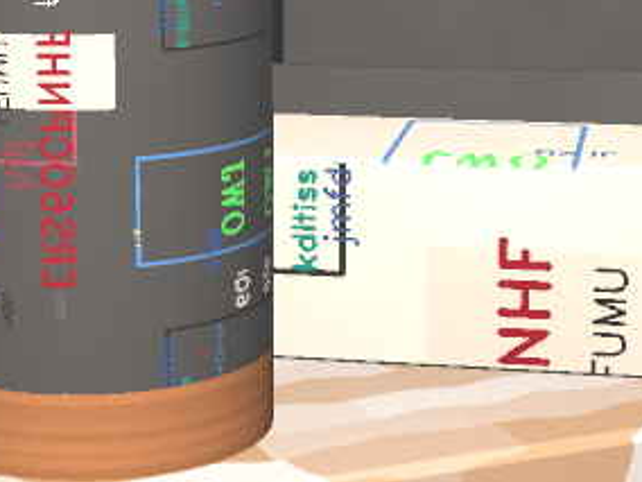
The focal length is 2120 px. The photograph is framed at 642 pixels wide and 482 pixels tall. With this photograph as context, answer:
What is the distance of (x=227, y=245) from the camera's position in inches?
13.93

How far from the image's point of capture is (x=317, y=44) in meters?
0.62

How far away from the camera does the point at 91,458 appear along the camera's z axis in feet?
1.15

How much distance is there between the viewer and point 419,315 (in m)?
0.41

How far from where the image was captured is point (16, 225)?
34.2 centimetres

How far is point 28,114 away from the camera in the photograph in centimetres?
33.7

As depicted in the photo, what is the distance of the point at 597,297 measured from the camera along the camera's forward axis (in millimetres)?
404

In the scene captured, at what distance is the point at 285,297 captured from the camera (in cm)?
41.4
